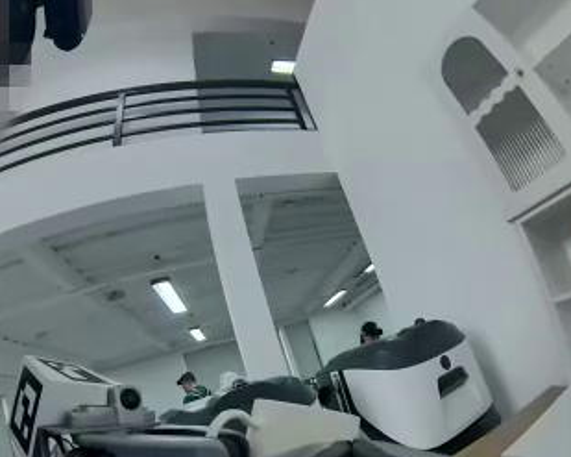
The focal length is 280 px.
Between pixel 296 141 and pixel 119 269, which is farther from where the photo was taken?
pixel 119 269

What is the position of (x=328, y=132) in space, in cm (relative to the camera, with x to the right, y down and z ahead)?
(32.1, -78.7, 230.2)

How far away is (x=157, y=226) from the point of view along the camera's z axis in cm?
260.8

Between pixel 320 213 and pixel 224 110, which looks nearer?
pixel 224 110

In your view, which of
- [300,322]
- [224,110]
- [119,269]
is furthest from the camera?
[300,322]

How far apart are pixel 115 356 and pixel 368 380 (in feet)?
17.945

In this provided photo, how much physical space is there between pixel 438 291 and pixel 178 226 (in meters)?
2.322

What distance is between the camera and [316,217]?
3162mm

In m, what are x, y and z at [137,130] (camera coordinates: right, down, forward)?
(-1.232, -0.843, 2.350)

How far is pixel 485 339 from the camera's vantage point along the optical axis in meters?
0.957

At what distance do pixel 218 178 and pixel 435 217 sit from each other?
54.51 inches

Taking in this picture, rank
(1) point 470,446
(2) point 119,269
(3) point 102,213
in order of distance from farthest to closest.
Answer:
1. (2) point 119,269
2. (3) point 102,213
3. (1) point 470,446

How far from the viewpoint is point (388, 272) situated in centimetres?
167.4

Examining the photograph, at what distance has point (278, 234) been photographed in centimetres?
323.9

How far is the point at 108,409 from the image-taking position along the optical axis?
0.550 ft

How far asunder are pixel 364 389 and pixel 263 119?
2416 millimetres

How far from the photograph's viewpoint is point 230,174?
2.001m

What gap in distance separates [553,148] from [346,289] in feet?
13.866

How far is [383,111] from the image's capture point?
158.4 cm

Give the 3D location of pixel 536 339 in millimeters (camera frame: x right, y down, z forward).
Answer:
(932, 368, 715)

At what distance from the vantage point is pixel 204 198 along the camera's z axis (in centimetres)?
188.5

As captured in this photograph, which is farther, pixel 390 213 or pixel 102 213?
pixel 102 213

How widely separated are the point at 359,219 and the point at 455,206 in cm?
87.2
